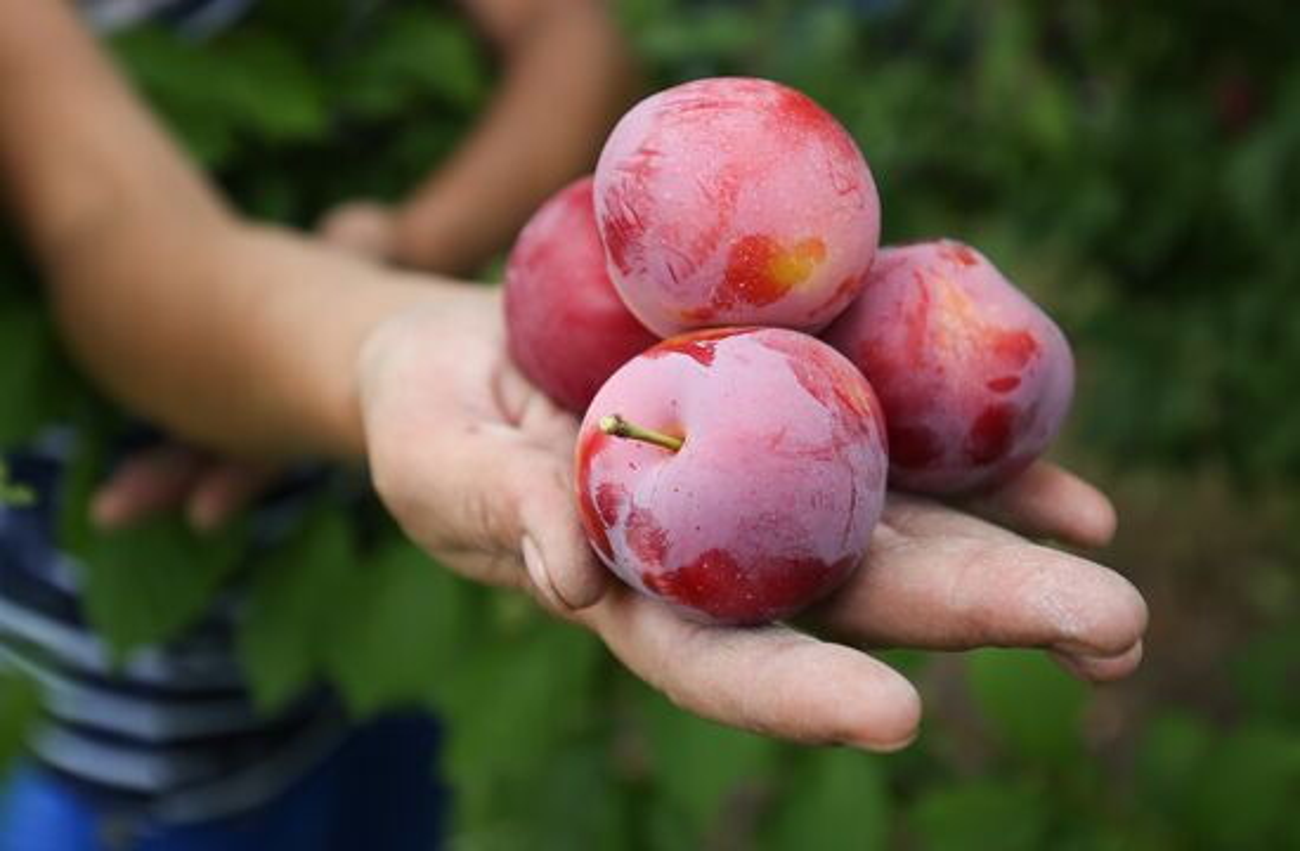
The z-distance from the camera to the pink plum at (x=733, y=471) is 39.9 cm.
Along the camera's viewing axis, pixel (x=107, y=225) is 55.3 cm out.
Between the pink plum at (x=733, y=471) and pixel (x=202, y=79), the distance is 26.0 cm.
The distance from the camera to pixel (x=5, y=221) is 58.2 cm.
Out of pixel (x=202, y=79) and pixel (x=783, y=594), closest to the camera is pixel (x=783, y=594).
